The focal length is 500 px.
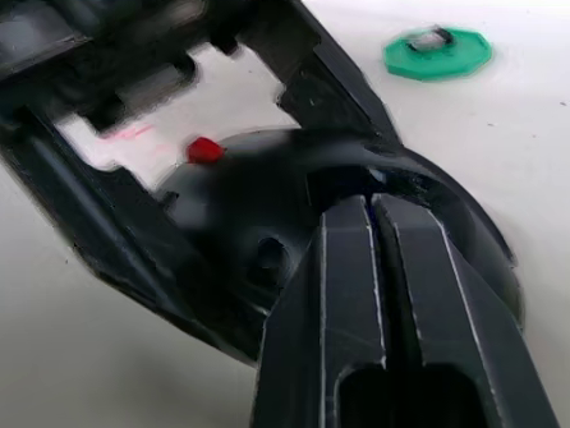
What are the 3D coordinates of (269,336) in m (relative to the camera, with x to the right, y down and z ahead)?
(-0.002, 0.016, 0.066)

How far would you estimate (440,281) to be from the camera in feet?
0.218

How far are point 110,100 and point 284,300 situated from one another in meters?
0.092

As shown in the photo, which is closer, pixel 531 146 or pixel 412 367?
pixel 412 367

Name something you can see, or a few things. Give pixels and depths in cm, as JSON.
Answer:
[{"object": "receiver", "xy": [428, 41], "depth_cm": 21.8}]

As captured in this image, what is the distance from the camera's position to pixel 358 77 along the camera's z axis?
14.1 cm

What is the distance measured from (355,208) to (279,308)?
27 mm

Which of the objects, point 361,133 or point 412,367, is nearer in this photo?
point 412,367

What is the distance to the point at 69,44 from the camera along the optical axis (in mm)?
105

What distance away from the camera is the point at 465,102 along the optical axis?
0.604 ft

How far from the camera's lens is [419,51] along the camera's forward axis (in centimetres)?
21.5

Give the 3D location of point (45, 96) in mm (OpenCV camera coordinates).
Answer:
(-51, -25, 108)

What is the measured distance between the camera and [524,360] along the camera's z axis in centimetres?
6.1

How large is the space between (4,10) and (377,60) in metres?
0.154

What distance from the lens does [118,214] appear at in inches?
3.94

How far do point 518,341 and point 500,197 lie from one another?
90 mm

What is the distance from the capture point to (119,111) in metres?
0.140

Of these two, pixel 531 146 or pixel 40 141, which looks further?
pixel 531 146
